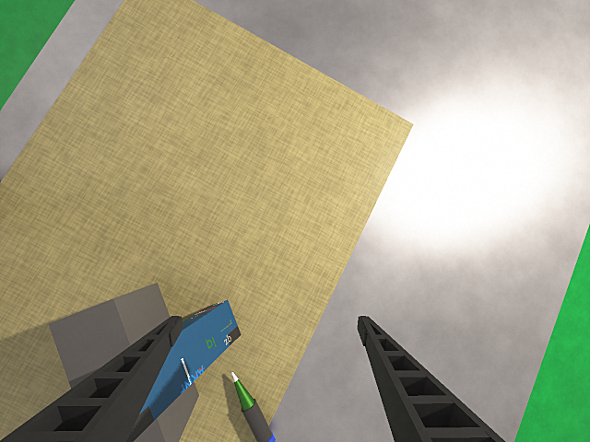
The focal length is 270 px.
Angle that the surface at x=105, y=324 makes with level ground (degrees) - 0 degrees
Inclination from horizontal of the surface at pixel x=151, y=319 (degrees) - 90 degrees
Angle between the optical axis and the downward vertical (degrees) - 8 degrees
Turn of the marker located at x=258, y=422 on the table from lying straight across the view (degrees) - 62 degrees
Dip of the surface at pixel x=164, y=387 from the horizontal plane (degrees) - 65 degrees
